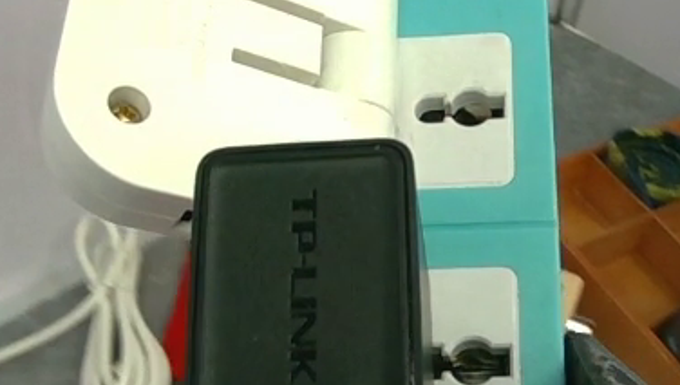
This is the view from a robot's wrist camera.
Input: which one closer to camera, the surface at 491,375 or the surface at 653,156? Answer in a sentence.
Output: The nearer one is the surface at 491,375.
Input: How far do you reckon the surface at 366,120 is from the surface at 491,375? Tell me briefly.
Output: Roughly 4.9 cm.
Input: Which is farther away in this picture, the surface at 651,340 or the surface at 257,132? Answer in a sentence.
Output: That's the surface at 651,340.
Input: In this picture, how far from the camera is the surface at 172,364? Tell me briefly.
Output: Somewhere near 54.3 cm.
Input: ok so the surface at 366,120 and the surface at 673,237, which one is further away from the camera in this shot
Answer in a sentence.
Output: The surface at 673,237 is more distant.
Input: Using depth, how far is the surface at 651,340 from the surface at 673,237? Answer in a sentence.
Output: That's roughly 11.1 cm.
